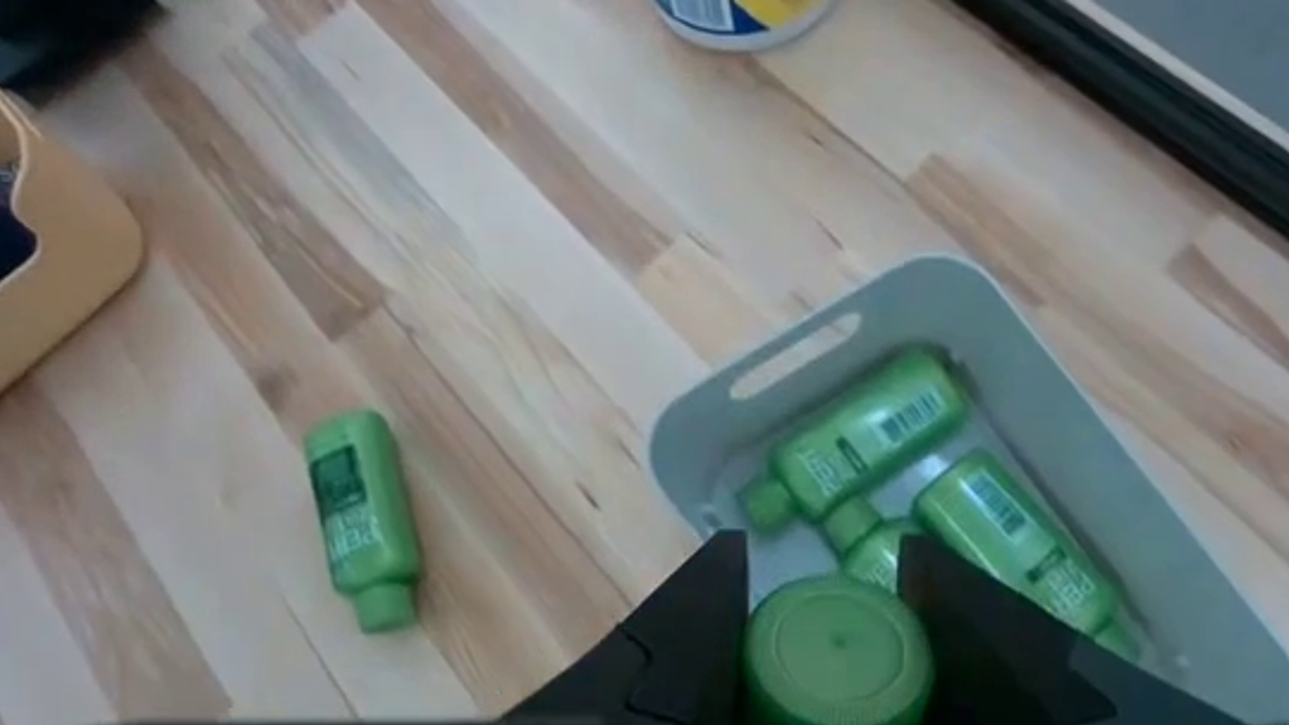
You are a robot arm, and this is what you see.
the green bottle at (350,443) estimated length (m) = 0.101
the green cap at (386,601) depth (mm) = 333
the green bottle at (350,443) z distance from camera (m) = 0.350
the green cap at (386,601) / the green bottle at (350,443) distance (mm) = 74
